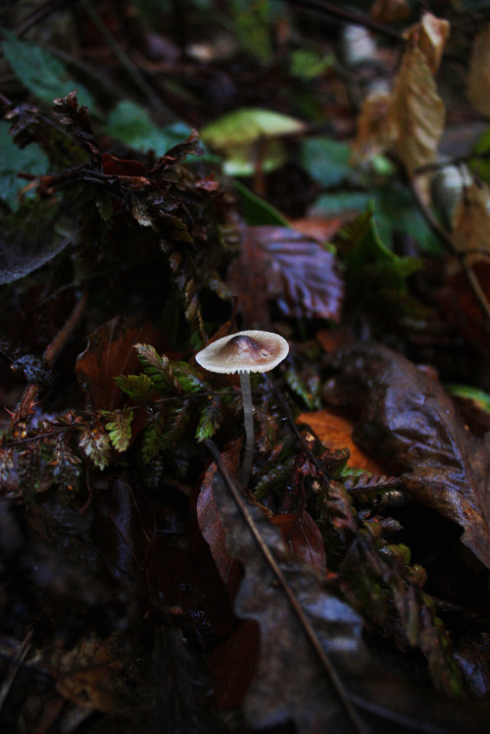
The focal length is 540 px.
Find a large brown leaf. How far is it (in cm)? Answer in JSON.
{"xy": [285, 276], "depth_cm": 23.1}
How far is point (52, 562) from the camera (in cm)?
15.4
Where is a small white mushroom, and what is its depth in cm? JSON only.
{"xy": [245, 362], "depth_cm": 14.4}
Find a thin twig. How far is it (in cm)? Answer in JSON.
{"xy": [49, 361], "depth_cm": 18.0}
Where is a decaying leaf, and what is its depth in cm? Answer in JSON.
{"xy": [416, 105], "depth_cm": 26.1}
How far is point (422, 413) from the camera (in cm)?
18.6
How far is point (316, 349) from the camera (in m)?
0.227
